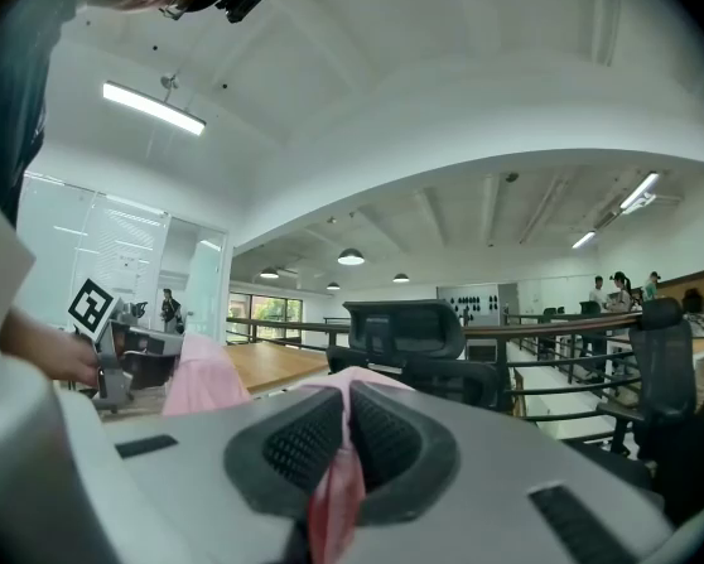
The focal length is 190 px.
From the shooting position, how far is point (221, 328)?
2615mm

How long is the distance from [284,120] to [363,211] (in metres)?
2.835

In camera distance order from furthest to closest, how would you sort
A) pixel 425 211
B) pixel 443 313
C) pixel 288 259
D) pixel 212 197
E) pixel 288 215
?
pixel 288 259 → pixel 425 211 → pixel 212 197 → pixel 288 215 → pixel 443 313

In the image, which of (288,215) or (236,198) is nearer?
(288,215)

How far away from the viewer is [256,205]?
283.5cm

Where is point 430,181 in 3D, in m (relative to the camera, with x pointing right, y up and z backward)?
(0.674, 0.863, -1.459)

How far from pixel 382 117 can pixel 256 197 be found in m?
2.322

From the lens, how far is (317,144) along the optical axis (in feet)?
7.404

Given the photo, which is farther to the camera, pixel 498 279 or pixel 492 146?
pixel 498 279

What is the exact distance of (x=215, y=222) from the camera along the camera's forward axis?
2711 mm

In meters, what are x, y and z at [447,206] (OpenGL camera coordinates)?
(2.416, 1.927, -4.386)

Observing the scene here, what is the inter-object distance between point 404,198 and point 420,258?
9.263ft

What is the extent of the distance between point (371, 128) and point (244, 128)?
1.926 metres

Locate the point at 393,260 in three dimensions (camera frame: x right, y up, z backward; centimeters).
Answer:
(152.2, 79.8, -694.5)

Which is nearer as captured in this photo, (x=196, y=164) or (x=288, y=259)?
(x=196, y=164)

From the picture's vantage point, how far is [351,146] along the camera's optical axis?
1.889m

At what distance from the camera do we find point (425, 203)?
168.50 inches

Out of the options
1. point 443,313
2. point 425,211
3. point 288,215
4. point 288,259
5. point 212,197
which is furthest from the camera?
point 288,259

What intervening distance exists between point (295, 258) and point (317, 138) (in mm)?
4756

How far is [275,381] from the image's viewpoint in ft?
2.697

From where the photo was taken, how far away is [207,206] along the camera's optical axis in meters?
2.631

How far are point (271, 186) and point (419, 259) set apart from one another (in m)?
5.388

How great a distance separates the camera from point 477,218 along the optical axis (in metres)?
4.691
